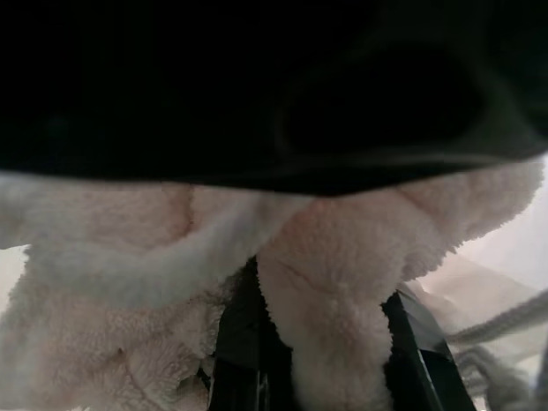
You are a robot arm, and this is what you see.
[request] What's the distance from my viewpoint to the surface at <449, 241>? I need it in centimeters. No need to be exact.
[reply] ~6 centimeters
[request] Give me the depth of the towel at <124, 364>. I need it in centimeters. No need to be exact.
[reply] ~8 centimeters
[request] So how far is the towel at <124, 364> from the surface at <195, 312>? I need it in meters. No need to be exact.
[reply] ~0.02 meters
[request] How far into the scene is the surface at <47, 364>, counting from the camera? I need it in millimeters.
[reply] ~77 millimeters
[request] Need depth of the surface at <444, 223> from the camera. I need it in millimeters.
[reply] ~63 millimeters
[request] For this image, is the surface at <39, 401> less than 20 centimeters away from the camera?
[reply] yes
